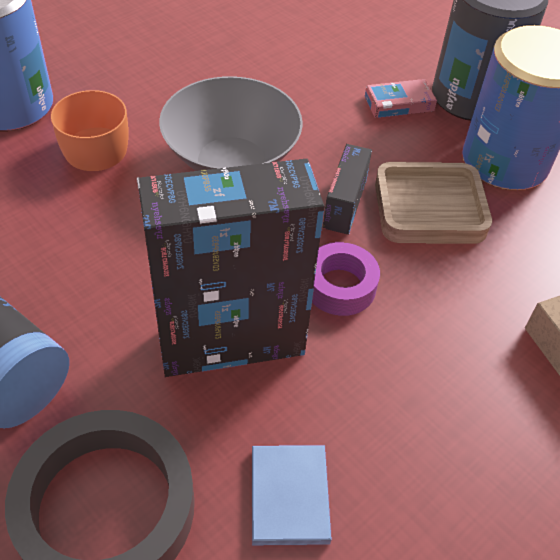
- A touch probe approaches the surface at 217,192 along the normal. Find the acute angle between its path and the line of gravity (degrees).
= 0
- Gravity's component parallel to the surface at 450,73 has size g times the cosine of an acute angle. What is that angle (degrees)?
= 0
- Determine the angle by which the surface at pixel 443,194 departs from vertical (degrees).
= 90
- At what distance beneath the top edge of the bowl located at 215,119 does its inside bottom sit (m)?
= 0.04
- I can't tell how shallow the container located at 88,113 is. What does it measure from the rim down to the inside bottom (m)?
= 0.04
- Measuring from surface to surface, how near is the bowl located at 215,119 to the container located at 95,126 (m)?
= 0.03
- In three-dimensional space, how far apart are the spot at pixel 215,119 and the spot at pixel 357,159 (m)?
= 0.13
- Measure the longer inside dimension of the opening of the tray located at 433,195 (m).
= 0.07
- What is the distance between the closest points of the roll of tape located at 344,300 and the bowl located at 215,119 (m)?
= 0.08
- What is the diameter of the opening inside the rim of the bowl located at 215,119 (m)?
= 0.11
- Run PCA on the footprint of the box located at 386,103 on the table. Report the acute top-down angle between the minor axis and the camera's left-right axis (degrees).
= 74
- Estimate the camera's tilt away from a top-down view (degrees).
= 39
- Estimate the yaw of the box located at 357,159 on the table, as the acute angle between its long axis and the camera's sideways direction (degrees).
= 74
